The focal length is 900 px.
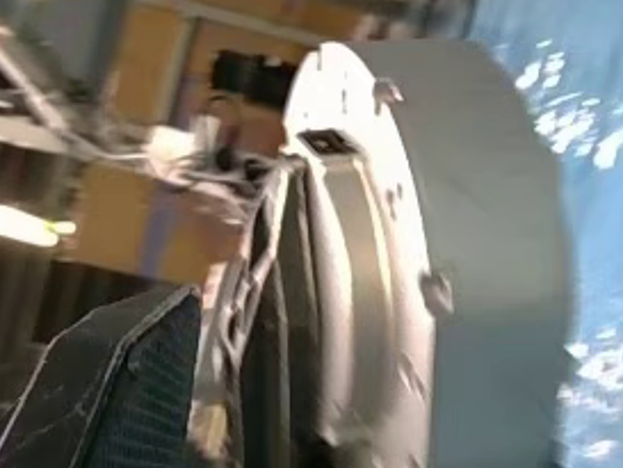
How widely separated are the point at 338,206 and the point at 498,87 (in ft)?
0.10

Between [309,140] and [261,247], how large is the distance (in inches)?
0.87

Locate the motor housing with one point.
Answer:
(482, 261)

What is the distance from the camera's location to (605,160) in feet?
1.46

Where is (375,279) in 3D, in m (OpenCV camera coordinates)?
(0.010, 0.007, 0.145)

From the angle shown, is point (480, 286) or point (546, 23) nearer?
point (480, 286)

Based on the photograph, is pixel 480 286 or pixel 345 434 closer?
pixel 480 286

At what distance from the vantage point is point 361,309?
0.14 m

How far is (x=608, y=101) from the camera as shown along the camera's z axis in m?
0.46

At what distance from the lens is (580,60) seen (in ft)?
1.71

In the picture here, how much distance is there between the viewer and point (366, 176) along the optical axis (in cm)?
14.7

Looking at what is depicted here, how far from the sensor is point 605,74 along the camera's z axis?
0.48 m

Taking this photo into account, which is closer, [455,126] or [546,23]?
[455,126]

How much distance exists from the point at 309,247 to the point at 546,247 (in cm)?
4.4

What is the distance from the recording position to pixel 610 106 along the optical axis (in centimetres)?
45.6

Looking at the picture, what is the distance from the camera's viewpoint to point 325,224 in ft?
0.49

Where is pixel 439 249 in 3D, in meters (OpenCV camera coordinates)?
(0.018, 0.002, 0.126)

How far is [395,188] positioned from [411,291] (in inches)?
0.61
